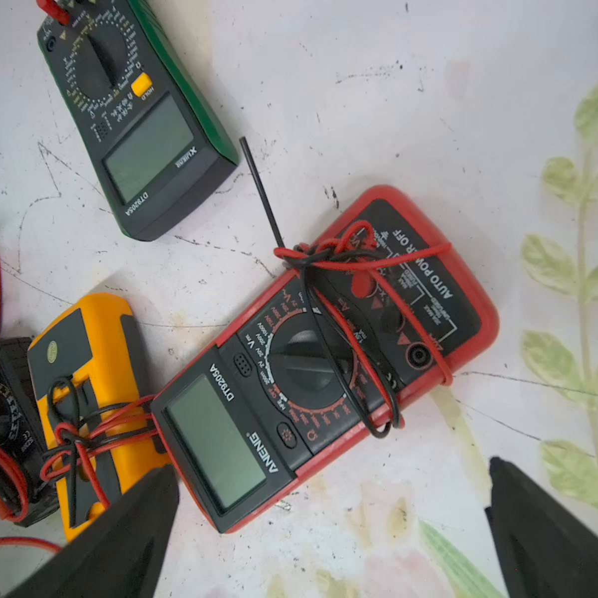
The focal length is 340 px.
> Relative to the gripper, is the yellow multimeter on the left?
yes
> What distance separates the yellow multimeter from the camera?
Along the camera's viewing axis, the yellow multimeter is 0.205m out.
